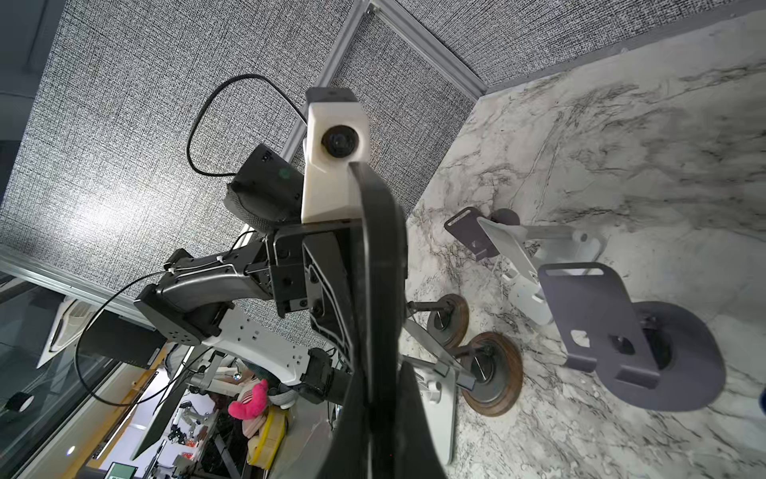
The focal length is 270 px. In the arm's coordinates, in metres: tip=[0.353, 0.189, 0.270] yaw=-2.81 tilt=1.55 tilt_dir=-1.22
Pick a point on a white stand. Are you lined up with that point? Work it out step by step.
White stand: at (567, 245)
Going straight down, the gripper lands: below the image
Offset right in the image ≈ 0.072 m
Offset up in the image ≈ 0.210 m
Image right, in the arm's axes = (cos(yaw), sin(yaw)) = (cos(-2.81), sin(-2.81)) = (-0.946, -0.326)
Image up, in the arm's axes = (-sin(yaw), cos(yaw)) = (0.326, -0.946)
Move = offset right × image right + offset up × image up = 0.072 × (-0.946, -0.326) + 0.210 × (0.326, -0.946) = (0.000, -0.222) m
Goal = tip + move = (0.353, 0.189) + (0.000, -0.222) = (0.353, -0.033) m
Distance to move = √(0.000² + (-0.222)²) = 0.222 m
Lined up (within 0.02 m)? 0.222 ≥ 0.02, so no
